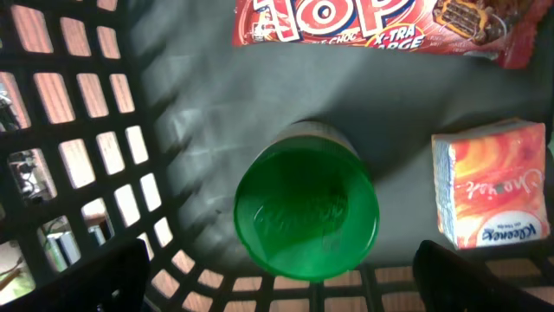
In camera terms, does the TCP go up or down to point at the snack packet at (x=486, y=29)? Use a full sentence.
Seen from the hand camera, aiming at the snack packet at (x=486, y=29) calls for a shift up.
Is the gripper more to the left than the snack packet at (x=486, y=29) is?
yes
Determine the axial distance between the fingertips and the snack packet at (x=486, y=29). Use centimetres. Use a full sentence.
The gripper's remaining advance to be level with the snack packet at (x=486, y=29) is 9.7 cm.
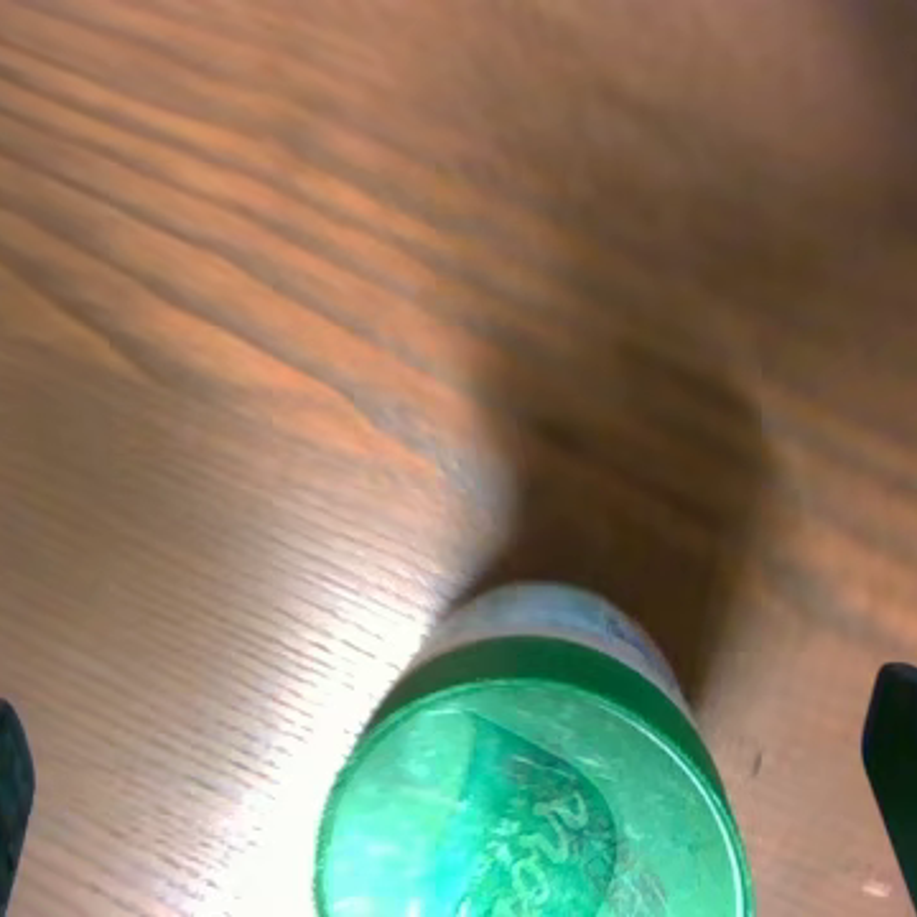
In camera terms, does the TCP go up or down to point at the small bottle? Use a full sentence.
Seen from the hand camera, aiming at the small bottle calls for a shift down.
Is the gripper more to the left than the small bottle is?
yes
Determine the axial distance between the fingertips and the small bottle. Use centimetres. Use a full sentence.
The gripper's remaining advance to be level with the small bottle is 1.9 cm.
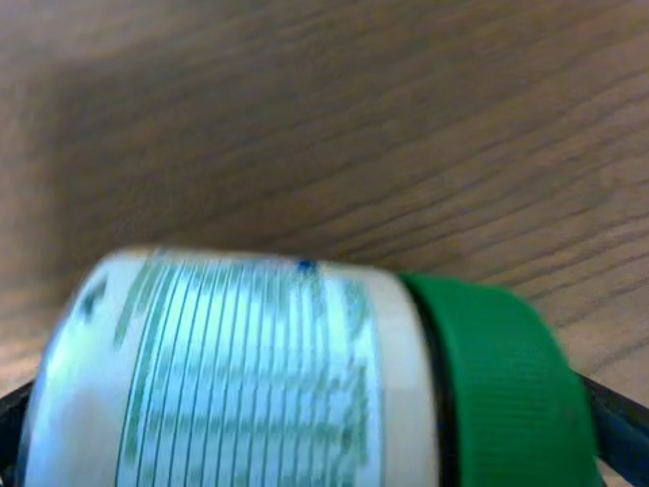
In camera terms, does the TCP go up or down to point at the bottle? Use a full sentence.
Seen from the hand camera, aiming at the bottle calls for a shift up.
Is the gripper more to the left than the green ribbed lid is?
yes
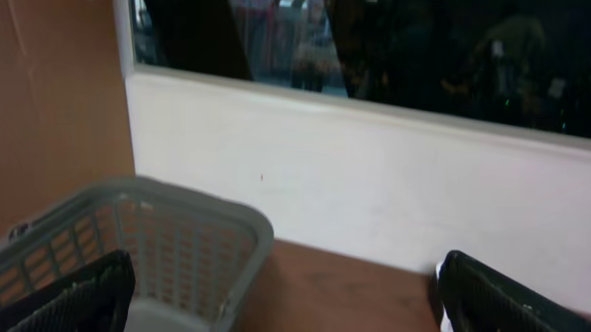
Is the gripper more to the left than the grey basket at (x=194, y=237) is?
no
